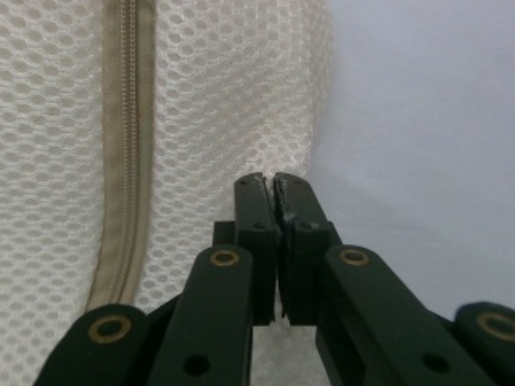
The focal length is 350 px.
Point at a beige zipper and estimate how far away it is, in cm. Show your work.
Location: (121, 145)
Endpoints: (103, 154), (152, 158)
Apparent span = √((152 − 103)² + (158 − 154)²) = 49 px
Real span ≈ 1.8 cm
Distance = focal length × real span / apparent span = 350 × 1.8 / 49 = 12.9 cm
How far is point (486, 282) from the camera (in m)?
0.11
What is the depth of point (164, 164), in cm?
11.8
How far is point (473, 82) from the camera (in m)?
0.13
